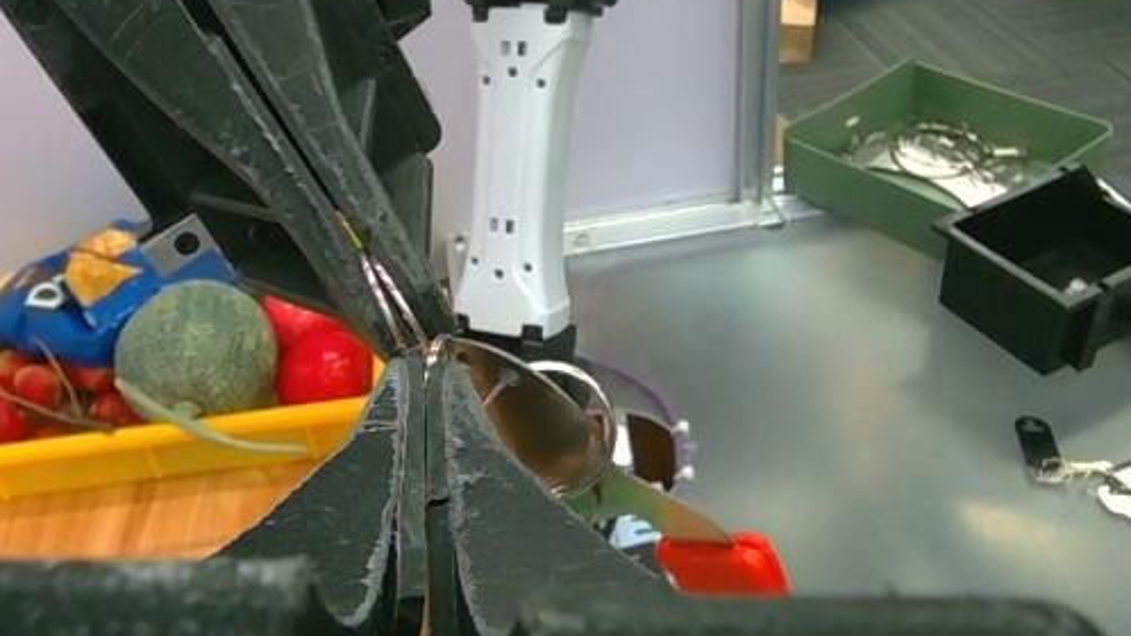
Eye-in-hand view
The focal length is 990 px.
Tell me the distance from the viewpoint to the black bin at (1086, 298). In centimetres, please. From the lens, the black bin at (1086, 298) is about 65.2 centimetres away.
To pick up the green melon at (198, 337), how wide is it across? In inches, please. For the green melon at (198, 337), the width is 4.6 inches.
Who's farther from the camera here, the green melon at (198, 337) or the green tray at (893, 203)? Seen from the camera, of the green melon at (198, 337) and the green tray at (893, 203) the further one is the green tray.
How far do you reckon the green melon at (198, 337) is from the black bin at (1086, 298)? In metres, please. The green melon at (198, 337) and the black bin at (1086, 298) sit about 0.611 metres from each other.
